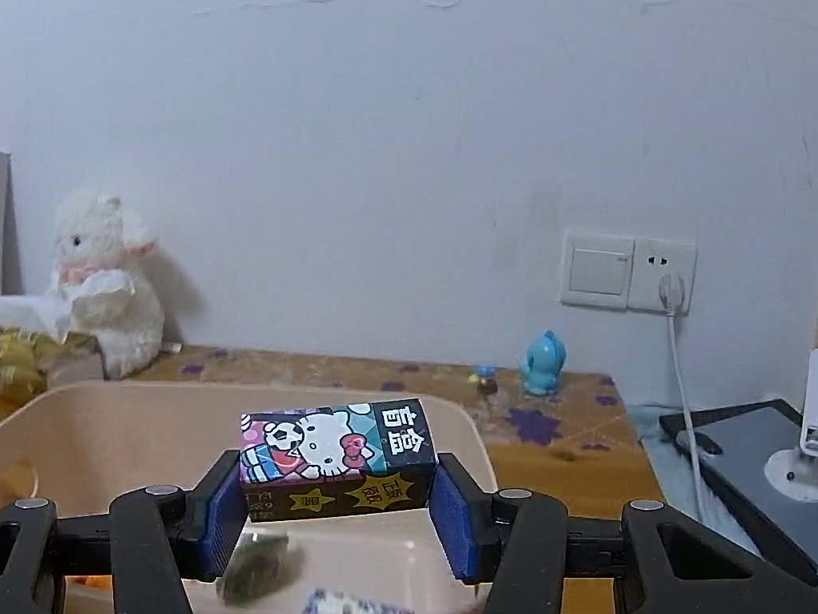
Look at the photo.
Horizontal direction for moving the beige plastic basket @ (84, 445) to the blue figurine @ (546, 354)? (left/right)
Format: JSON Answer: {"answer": "right"}
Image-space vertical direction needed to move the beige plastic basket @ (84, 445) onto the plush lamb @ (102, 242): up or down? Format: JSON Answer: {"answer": "up"}
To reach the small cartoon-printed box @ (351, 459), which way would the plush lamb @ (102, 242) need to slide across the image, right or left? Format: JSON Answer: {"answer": "right"}
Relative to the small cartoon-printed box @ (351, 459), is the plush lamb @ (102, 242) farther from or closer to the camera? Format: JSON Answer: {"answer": "farther"}
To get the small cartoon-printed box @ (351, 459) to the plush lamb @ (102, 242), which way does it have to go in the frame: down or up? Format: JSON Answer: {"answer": "up"}
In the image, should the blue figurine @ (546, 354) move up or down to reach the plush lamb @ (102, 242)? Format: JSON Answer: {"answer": "up"}
